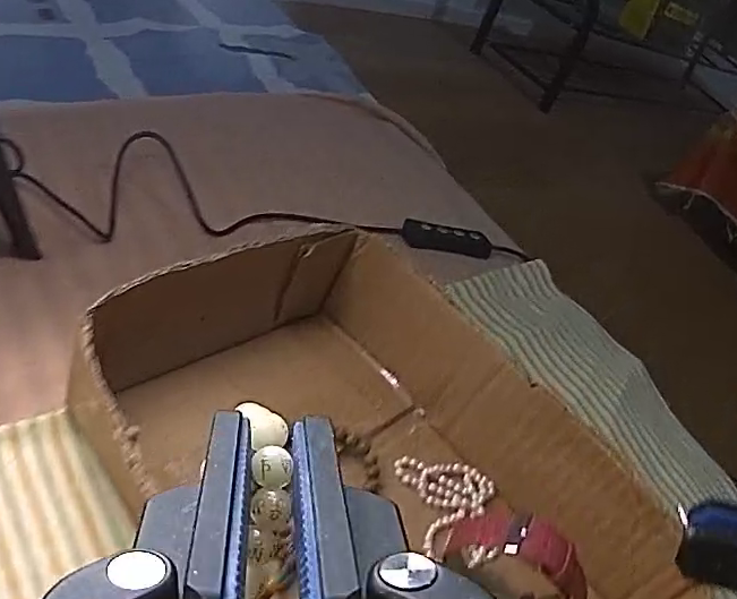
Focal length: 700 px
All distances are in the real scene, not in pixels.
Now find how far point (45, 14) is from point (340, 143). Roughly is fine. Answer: That's roughly 33 cm.
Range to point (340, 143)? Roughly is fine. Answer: Maybe 56 cm.
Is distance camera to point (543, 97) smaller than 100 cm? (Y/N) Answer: N.
